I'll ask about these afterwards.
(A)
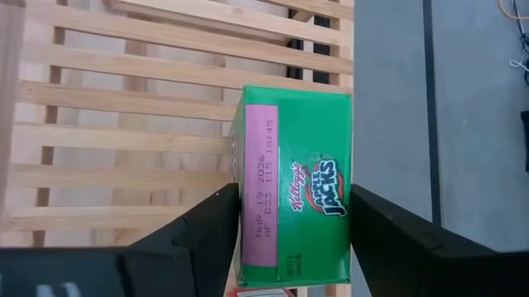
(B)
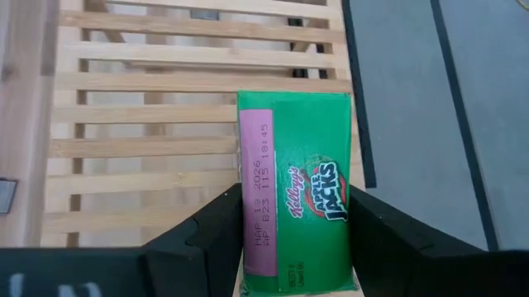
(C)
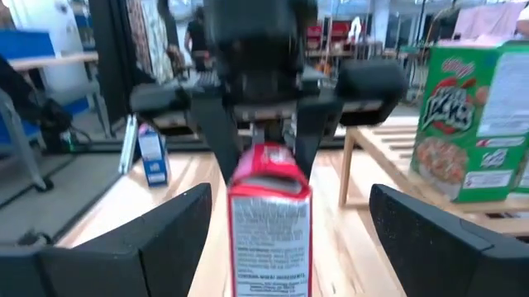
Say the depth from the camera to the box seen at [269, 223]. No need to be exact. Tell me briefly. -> Close to 4 inches.
